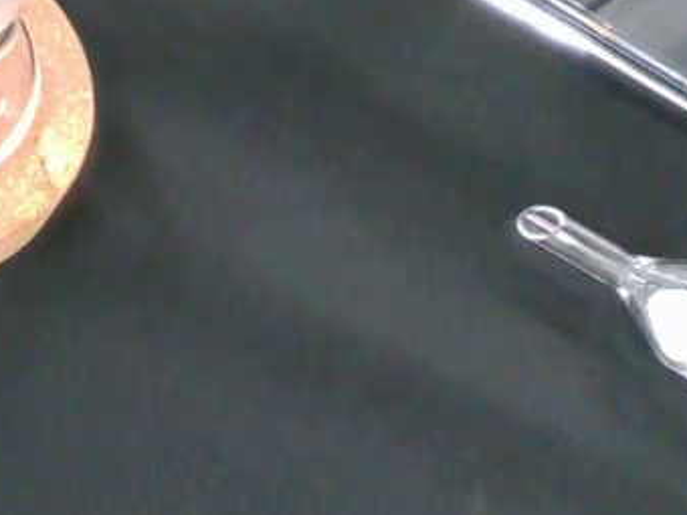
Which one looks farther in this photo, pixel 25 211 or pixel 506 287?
pixel 506 287

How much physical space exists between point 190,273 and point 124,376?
33mm

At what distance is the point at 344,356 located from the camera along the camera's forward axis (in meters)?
0.333

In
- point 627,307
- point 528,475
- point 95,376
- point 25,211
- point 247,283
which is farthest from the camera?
point 627,307

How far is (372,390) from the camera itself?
334 mm

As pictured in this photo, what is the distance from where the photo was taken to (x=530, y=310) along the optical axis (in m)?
0.364

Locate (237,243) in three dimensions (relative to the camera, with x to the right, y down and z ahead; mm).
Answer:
(-28, -4, 328)

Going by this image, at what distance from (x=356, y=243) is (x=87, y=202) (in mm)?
77

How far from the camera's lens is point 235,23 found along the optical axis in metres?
0.347

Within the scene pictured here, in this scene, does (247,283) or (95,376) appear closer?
(95,376)

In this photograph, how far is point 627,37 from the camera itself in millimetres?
409

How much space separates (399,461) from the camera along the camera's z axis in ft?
1.088

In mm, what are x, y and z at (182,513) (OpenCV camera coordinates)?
(-40, 63, 301)

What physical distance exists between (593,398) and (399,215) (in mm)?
79

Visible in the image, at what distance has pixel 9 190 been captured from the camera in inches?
10.83

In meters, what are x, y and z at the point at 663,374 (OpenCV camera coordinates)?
(0.096, 0.036, 0.379)

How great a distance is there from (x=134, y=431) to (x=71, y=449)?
0.016 metres

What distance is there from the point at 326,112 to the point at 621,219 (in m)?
0.102

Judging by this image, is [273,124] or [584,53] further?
[584,53]

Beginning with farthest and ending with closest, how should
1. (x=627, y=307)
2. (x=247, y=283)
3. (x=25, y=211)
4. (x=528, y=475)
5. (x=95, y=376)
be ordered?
(x=627, y=307) > (x=528, y=475) > (x=247, y=283) > (x=95, y=376) > (x=25, y=211)

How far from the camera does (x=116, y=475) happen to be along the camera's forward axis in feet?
0.972

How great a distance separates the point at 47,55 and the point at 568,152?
17.2cm

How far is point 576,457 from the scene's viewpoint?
1.173 feet
